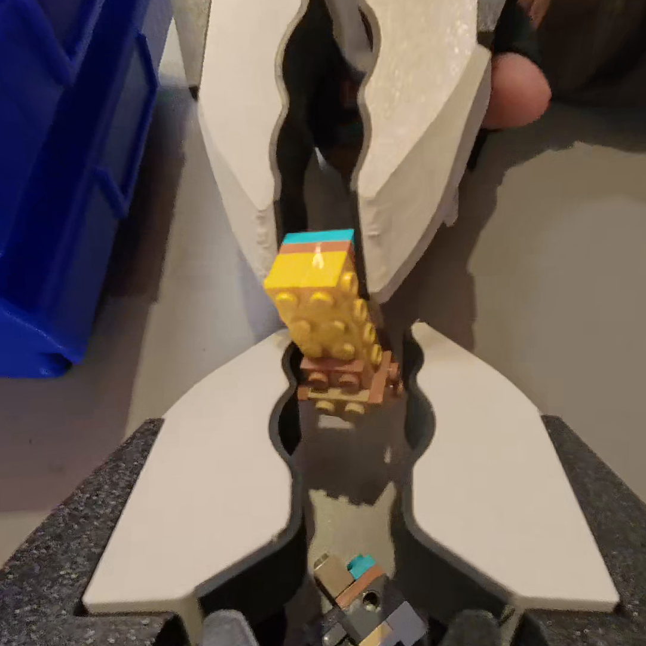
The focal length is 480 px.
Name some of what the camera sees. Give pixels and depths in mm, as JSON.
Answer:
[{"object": "grey bench", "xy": [587, 323], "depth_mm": 203}]

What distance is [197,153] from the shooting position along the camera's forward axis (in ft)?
0.811

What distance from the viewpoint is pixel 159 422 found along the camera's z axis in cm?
9.3

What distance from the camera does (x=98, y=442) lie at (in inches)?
6.67

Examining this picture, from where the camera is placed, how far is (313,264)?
10.0 cm

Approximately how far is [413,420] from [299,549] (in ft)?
0.130

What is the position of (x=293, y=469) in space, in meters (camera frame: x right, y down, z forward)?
(-0.005, 0.025, 0.080)

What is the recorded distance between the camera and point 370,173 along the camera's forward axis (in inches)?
4.04

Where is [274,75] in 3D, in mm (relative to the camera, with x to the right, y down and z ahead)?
(-11, -57, 120)

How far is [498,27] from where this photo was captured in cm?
10.5

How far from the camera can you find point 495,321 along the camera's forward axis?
7.95 inches

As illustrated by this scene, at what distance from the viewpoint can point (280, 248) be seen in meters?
0.108
